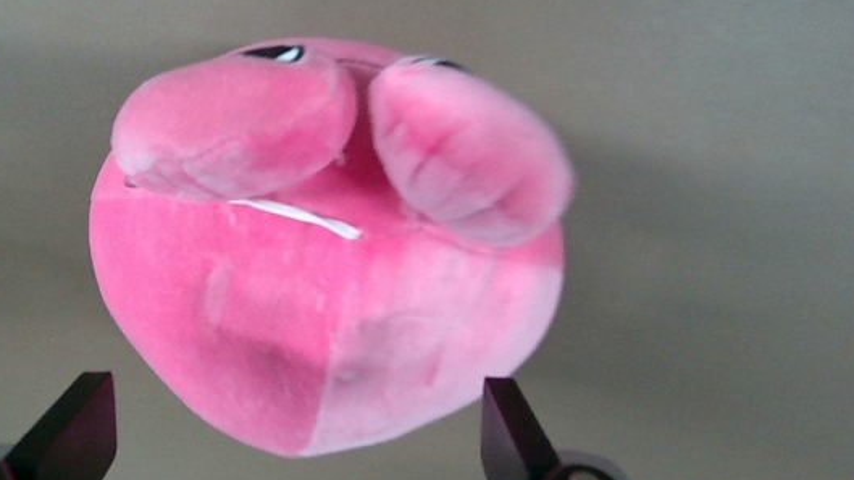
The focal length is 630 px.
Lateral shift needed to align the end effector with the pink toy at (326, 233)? To be in line with the pink toy at (326, 233), the fingertips should slide 6 mm to the right.
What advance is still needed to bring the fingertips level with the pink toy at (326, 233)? The approach depth from the fingertips to the pink toy at (326, 233) is about 15 mm.
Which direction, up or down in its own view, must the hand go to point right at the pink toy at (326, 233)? In the camera picture, the vertical way to aim at the pink toy at (326, 233) is up.
